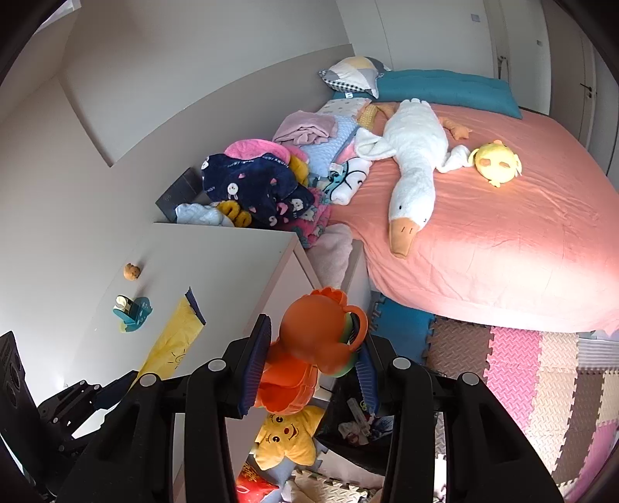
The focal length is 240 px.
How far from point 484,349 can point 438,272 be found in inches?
18.04

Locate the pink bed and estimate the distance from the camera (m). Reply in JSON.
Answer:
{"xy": [503, 240], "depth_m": 0.535}

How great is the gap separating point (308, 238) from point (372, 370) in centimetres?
61.2

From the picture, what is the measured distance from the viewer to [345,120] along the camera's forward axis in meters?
0.91

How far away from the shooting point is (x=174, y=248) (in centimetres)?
44.8

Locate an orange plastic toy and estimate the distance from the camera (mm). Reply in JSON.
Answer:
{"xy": [309, 348], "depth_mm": 96}

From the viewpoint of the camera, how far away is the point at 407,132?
2.425 feet

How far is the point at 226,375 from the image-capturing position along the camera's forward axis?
0.230ft

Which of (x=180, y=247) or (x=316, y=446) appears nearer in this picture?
(x=180, y=247)

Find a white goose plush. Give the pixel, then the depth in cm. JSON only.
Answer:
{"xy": [414, 154], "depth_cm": 70.3}

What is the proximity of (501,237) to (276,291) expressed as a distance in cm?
66.8

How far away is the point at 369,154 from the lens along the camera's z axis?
82.4cm

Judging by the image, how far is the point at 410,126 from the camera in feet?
2.45

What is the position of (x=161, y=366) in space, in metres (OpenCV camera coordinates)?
(-0.110, 0.079, 0.139)

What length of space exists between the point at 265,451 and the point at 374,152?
3.942ft

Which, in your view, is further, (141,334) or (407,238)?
(407,238)

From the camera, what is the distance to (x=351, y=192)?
0.76 m

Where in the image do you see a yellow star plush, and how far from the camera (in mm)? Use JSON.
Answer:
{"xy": [286, 437], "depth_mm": 695}

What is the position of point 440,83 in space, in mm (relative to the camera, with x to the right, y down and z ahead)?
(884, -1198, 1089)

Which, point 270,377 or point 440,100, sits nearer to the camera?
point 270,377

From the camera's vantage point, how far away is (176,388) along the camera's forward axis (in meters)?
0.07

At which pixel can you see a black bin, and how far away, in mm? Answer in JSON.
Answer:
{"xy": [356, 430], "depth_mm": 688}
